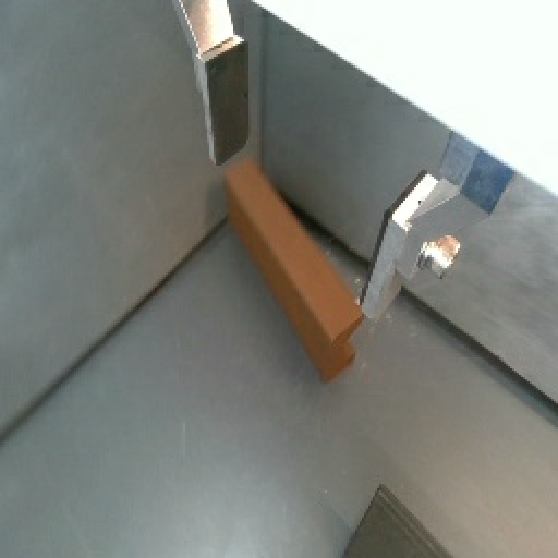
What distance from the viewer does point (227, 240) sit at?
1.048ft

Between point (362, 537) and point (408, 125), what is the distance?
226mm

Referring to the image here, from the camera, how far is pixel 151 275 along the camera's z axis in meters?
0.286

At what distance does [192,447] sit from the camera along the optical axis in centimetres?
23.2

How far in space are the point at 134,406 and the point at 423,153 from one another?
0.264 m

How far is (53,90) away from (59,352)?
0.477 feet

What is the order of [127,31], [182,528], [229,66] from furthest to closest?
[127,31] > [182,528] > [229,66]

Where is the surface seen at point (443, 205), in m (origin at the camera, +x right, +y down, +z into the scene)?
(0.046, -0.015, 0.092)

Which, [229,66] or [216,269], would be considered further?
[216,269]

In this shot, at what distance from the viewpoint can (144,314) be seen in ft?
0.933

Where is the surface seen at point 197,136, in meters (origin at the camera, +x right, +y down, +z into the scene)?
(-0.068, -0.098, 0.307)

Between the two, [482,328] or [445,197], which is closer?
[445,197]

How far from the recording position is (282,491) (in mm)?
217

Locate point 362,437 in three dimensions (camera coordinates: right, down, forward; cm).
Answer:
(6.1, 7.9, 23.1)

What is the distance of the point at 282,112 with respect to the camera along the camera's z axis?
331 mm

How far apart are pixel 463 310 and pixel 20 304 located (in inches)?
12.62

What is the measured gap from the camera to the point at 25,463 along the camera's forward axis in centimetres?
23.1

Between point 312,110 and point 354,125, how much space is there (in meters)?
0.042

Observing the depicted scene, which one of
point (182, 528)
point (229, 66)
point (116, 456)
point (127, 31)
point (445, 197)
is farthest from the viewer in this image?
point (127, 31)

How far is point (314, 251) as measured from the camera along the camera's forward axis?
0.246m

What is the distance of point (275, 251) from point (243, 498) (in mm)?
125

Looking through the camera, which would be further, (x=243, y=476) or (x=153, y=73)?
(x=153, y=73)

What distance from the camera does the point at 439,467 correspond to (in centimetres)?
22.0
